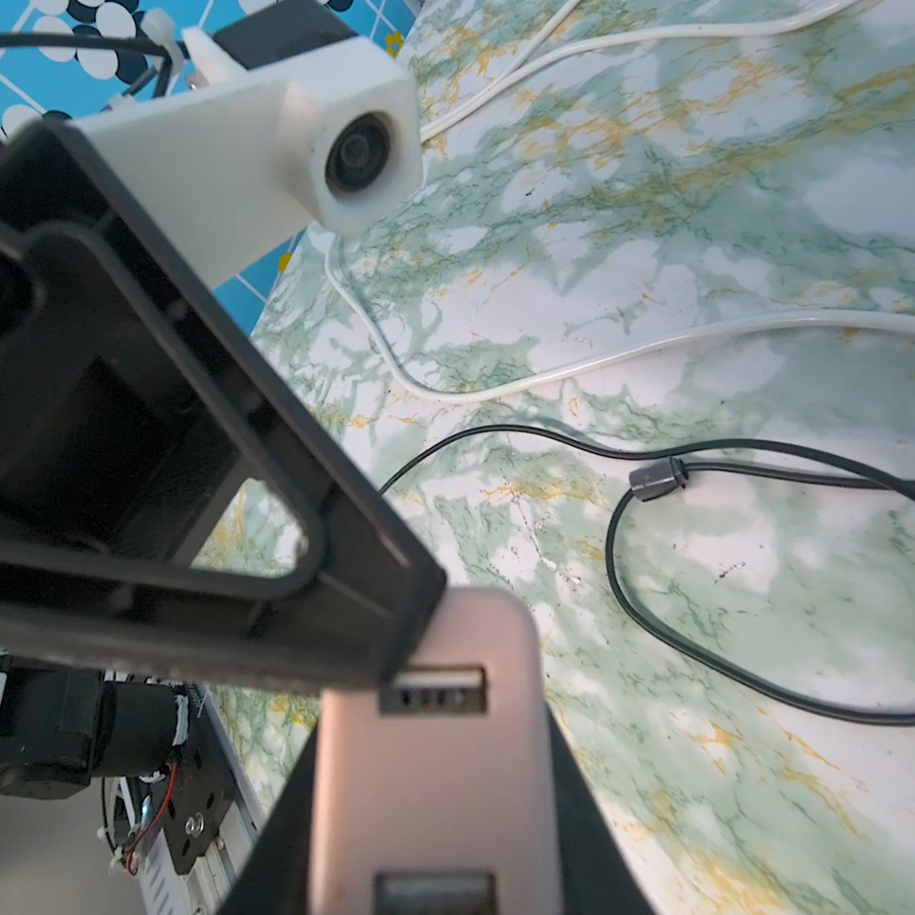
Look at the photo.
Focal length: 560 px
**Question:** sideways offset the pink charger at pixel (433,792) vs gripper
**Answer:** right 0.2 centimetres

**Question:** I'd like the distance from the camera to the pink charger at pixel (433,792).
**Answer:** 5.8 centimetres

